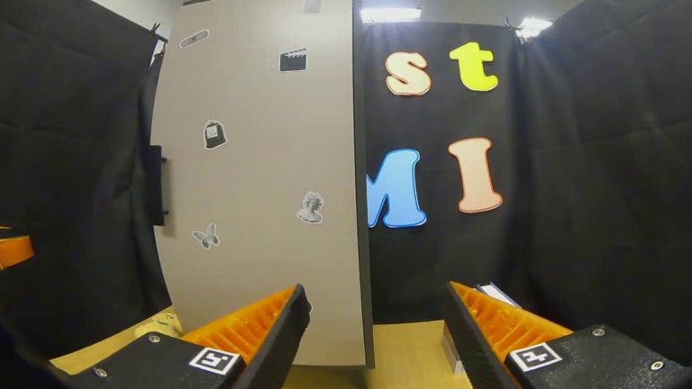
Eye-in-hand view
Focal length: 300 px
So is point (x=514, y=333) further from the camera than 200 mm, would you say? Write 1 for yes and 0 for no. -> 0
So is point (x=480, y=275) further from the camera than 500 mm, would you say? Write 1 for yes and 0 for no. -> 1
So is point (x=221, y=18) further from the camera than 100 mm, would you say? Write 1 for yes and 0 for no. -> 1
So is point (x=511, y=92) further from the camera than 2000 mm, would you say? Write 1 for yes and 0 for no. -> 0
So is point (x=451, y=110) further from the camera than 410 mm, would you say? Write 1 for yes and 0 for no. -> 1
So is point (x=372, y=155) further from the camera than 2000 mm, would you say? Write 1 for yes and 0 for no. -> 0
